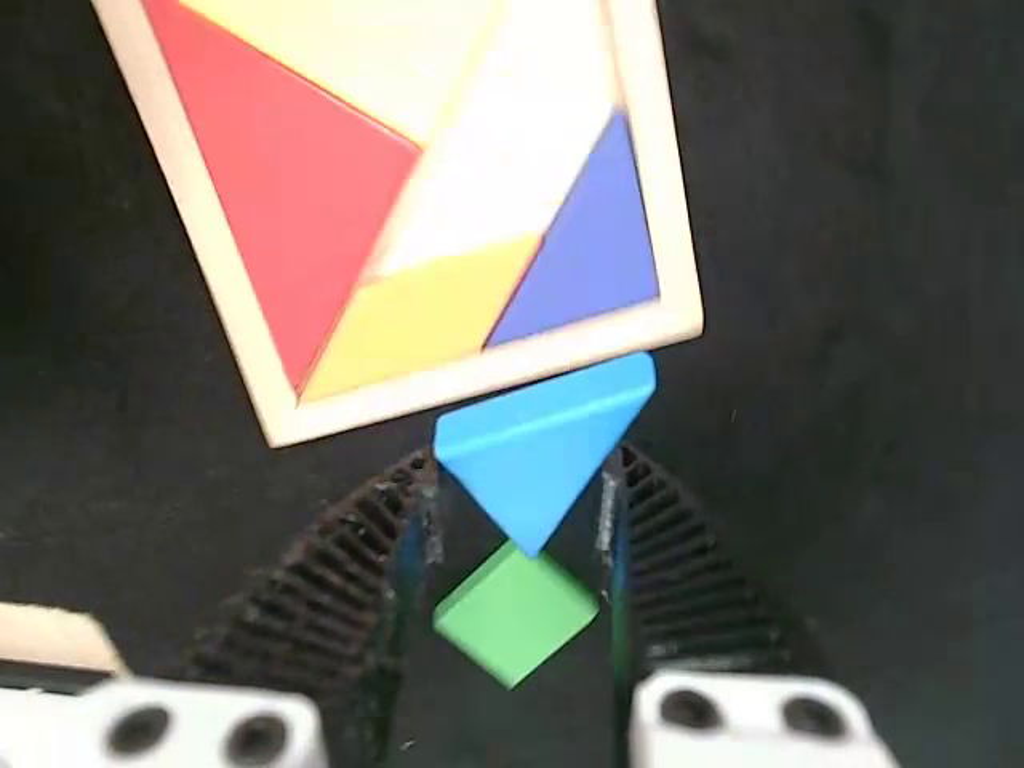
Looking at this photo, is the red triangle or the green square farther from where the picture was taken?
the green square
Q: distance between the red triangle @ (x=280, y=192) and the green square @ (x=516, y=612), in m?
0.138 m
Before I do anything, I need to know how wide the green square is. (Unit: m)
0.040 m
